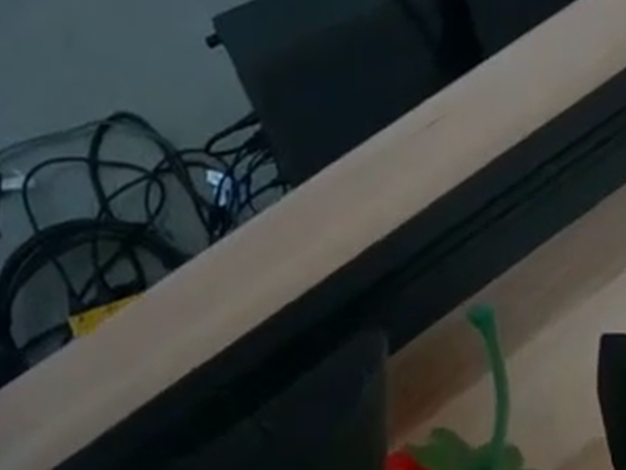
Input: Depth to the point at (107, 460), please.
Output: It's roughly 0.137 meters from the lens.
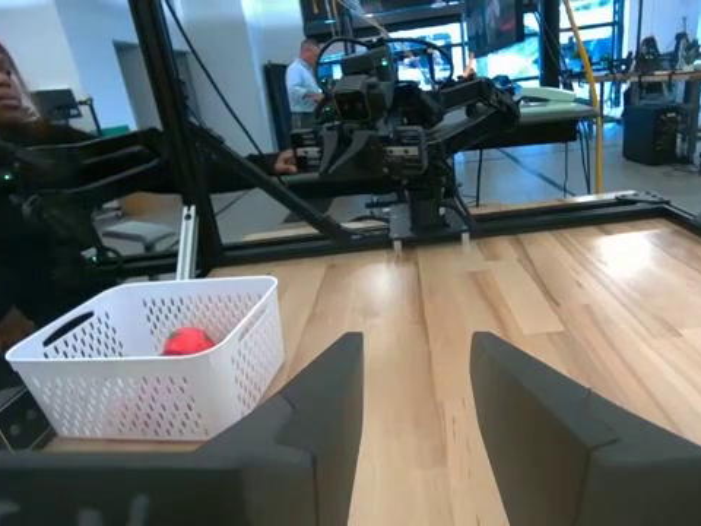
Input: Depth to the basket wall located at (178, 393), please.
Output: It's roughly 0.359 meters from the lens.
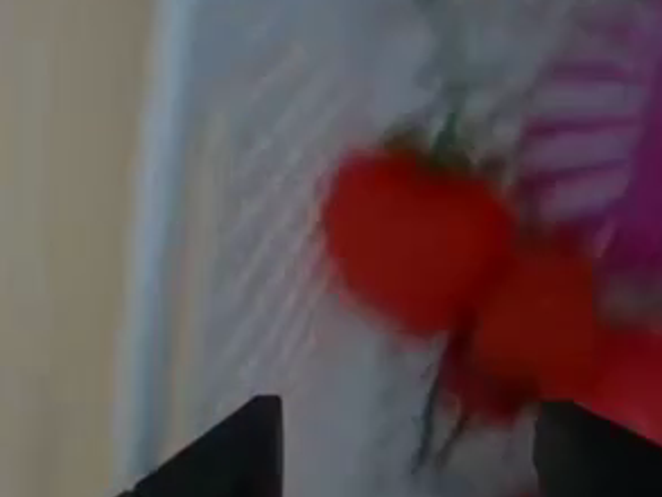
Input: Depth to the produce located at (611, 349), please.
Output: It's roughly 0.133 meters from the lens.
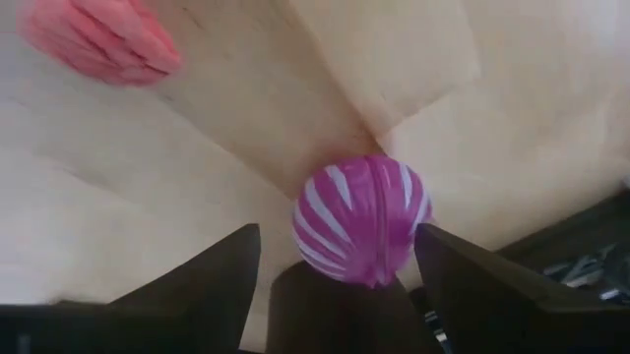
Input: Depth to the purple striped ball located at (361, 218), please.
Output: It's roughly 0.103 meters from the lens.
